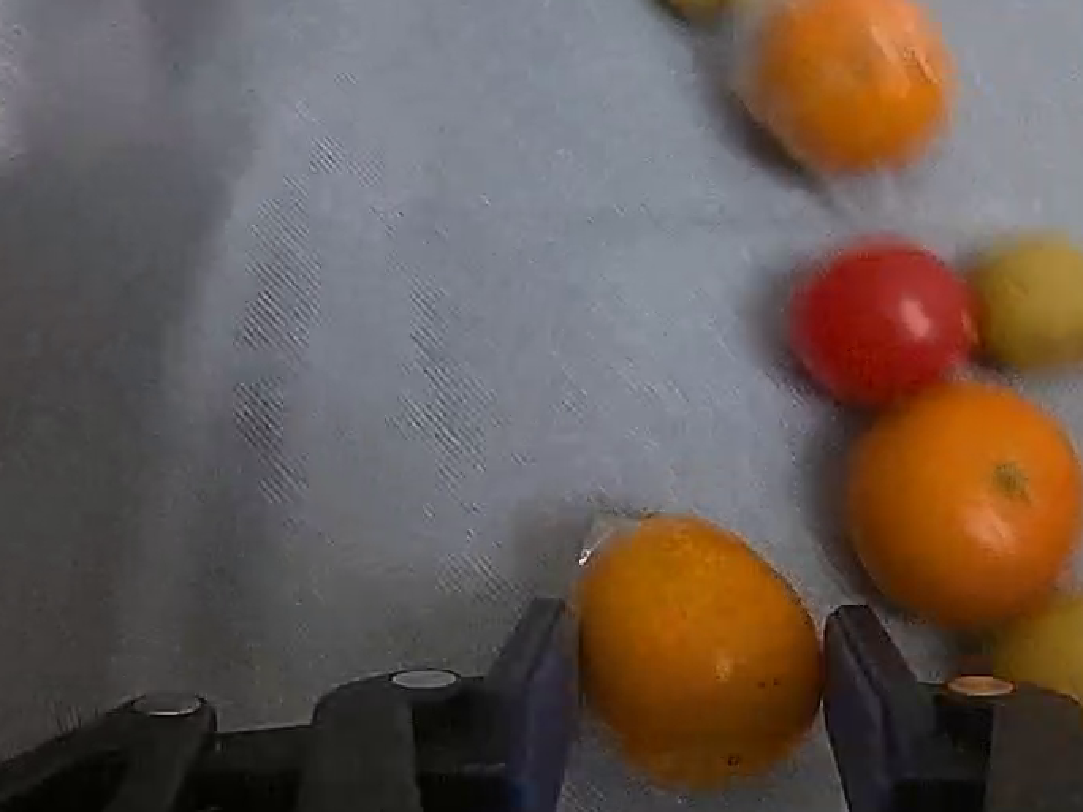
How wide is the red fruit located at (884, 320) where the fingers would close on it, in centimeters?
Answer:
3.2 cm.
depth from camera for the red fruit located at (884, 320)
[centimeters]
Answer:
19.9 cm.
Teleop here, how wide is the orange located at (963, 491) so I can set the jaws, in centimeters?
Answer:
4.0 cm.
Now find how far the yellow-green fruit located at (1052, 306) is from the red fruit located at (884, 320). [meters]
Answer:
0.034 m.
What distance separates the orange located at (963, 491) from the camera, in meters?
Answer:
0.185 m.
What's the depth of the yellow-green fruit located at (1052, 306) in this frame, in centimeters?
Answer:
20.8 cm.
